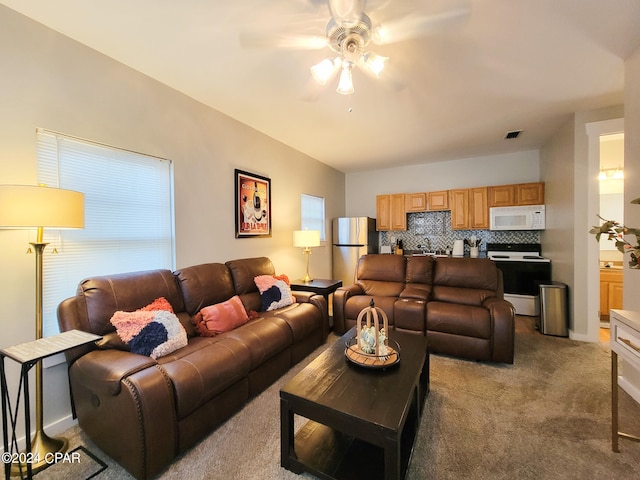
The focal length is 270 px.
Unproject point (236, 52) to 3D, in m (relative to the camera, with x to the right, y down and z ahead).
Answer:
(-0.63, -1.41, 2.02)

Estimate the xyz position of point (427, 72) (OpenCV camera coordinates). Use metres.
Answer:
(0.92, -1.43, 2.29)

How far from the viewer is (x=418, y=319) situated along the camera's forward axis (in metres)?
2.97

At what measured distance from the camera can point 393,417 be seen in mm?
1265

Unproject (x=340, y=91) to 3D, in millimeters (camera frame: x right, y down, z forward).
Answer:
(148, -1070, 1938)

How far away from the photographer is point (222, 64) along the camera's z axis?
2.17m

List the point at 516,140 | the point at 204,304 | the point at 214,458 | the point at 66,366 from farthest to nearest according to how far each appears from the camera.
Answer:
the point at 516,140 → the point at 204,304 → the point at 66,366 → the point at 214,458

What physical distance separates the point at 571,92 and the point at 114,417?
4502mm

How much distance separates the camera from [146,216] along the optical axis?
242cm

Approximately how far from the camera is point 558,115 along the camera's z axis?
3172 millimetres

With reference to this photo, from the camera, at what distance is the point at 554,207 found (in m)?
3.78

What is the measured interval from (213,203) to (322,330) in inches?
74.1

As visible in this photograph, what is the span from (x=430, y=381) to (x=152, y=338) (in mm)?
2262

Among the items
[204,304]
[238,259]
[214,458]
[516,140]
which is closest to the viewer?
[214,458]

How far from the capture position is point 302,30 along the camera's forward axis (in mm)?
1803

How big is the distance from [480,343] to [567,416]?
0.82 m

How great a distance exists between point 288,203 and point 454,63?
269 centimetres

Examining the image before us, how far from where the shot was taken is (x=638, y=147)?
2.09 metres

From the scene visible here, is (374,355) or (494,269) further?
(494,269)

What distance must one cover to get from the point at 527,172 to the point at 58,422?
6.45 metres

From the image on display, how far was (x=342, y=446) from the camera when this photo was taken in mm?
1579

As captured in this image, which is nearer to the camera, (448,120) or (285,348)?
(285,348)

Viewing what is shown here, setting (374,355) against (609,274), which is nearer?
(374,355)
